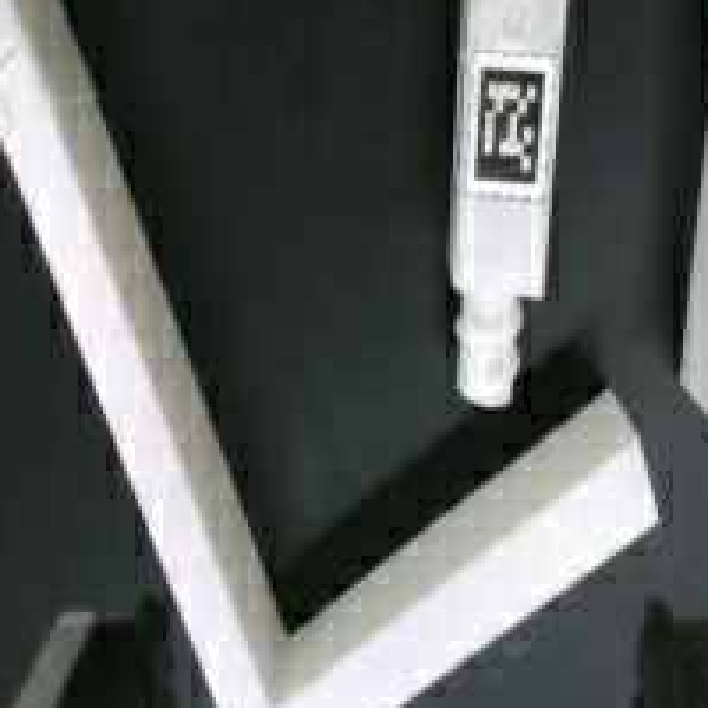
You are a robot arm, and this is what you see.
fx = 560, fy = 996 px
What's the distance from my viewpoint to pixel 423,189 (centimeters)?
=> About 21.5 cm.
Tell me how far into the scene the white L-shaped rail at 178,387 sits, measured from the camera. [centimeters]
=> About 21.9 cm.
How long would a straight line from pixel 681,58 to pixel 423,189 be (centimeters)?
=> About 9.6 cm.
how far away is pixel 175,161 from the camera in this shot
[centimeters]
=> About 22.1 cm.
Along the viewing direction, how far away is pixel 125,146 (centimeters)?
=> About 22.2 cm.
Range to pixel 175,522 (centimeters)?
=> About 21.6 cm.
